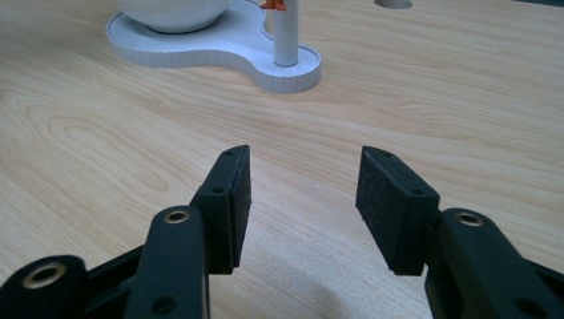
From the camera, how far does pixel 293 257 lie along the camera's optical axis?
13.6cm

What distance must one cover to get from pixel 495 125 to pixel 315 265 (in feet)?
0.553

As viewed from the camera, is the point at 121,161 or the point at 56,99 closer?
the point at 121,161

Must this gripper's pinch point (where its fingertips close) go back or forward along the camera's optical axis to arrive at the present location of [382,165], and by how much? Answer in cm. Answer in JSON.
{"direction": "back", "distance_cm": 2.3}

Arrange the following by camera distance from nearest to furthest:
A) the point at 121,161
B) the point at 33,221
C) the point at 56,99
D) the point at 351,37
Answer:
the point at 33,221
the point at 121,161
the point at 56,99
the point at 351,37

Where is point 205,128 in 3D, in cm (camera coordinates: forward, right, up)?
(20.2, -5.3, 2.2)

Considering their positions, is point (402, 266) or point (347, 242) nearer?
point (402, 266)

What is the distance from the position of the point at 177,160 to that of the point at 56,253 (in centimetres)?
7.6

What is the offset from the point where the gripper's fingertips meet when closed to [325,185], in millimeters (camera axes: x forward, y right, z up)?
(54, 17, -6)

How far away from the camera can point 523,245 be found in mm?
140

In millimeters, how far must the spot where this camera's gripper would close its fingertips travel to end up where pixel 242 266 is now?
53

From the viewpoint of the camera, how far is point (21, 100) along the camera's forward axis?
22.9 cm

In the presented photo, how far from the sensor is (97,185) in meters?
0.167

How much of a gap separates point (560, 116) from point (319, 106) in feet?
0.573

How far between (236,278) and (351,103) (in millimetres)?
153

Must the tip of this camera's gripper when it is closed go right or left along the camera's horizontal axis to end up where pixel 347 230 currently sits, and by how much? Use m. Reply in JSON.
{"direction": "right", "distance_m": 0.025}

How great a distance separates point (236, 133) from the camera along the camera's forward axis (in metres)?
0.198

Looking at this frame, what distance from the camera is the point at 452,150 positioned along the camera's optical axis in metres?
0.185

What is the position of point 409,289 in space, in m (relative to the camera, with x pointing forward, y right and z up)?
(0.126, 0.056, -0.056)

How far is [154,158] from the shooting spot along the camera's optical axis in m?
0.182

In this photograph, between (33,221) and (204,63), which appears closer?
(33,221)

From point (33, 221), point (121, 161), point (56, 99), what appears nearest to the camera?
point (33, 221)

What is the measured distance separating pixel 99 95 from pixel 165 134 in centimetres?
8.4

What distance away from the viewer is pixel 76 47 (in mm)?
295

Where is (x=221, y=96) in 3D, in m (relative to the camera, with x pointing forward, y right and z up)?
(0.230, -0.047, 0.051)

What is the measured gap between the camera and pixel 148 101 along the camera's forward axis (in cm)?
22.6

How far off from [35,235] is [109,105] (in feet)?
0.371
